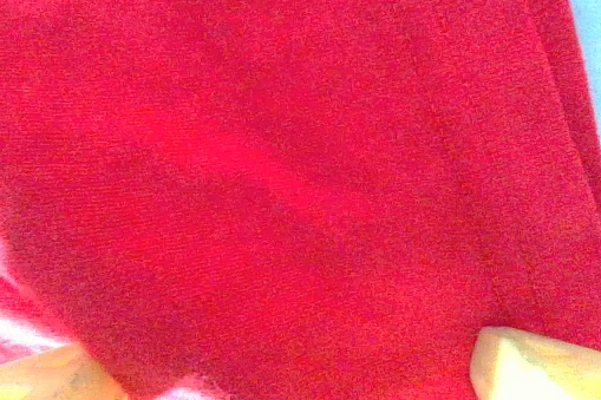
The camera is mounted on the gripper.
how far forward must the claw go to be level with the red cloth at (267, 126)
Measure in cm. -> 0.7 cm
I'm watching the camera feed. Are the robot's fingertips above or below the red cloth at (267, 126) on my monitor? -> below
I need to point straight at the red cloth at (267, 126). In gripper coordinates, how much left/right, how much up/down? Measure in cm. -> left: 0.6 cm, up: 4.6 cm
